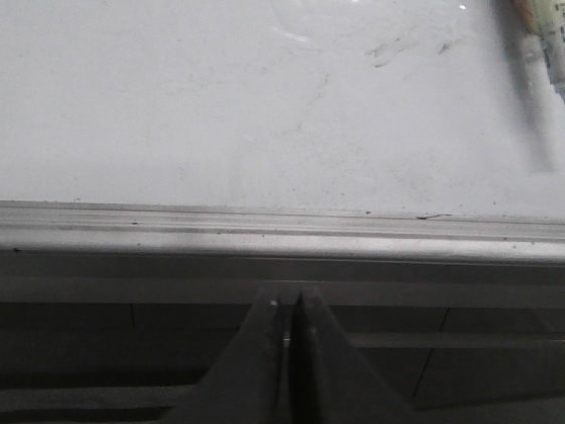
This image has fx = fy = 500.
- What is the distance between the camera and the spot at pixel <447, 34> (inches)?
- Looks like 8 in.
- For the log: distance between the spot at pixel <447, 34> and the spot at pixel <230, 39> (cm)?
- ~9 cm
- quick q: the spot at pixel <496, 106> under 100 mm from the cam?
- no
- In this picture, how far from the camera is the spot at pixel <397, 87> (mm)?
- Maybe 209 mm.
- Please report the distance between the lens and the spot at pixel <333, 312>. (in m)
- Estimated at 0.22 m.
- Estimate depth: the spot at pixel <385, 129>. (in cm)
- 21 cm or so.
